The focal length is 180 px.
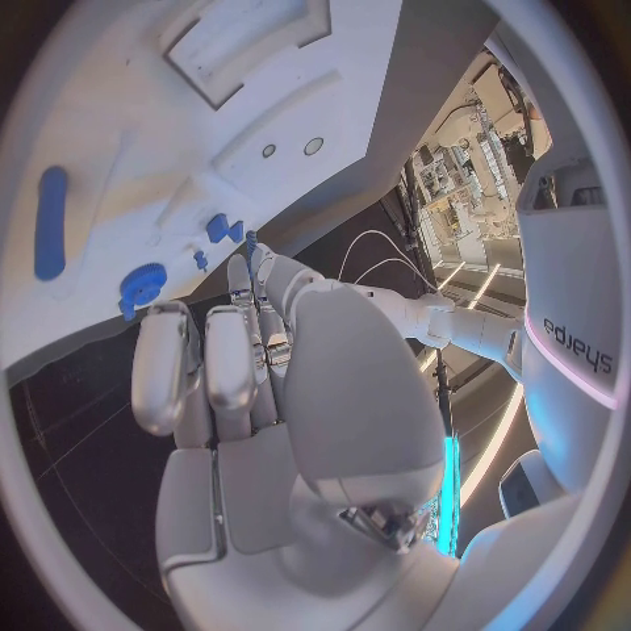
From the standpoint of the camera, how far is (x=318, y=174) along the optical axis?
21.5cm

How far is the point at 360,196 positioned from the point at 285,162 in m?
0.354

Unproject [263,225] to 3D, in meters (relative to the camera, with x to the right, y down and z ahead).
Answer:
(-0.077, -0.120, 0.277)

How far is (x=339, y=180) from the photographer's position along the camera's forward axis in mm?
276

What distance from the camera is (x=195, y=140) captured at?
7.9 cm

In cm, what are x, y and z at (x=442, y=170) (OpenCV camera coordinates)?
(214.9, -186.3, 199.9)

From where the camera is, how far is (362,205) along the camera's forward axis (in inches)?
20.90

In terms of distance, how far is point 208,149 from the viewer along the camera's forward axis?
9.1cm

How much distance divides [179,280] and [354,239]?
22.92 inches

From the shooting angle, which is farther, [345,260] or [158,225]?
[345,260]

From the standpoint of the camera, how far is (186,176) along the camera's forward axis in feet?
0.323

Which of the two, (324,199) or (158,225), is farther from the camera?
(324,199)

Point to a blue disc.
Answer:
(141, 281)

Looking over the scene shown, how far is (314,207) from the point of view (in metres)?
0.338

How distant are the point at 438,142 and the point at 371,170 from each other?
2.910 m

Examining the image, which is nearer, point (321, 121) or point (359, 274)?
point (321, 121)

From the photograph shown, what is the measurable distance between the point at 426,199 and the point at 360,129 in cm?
296.1

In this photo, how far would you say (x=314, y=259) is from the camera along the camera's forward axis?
2.171 feet
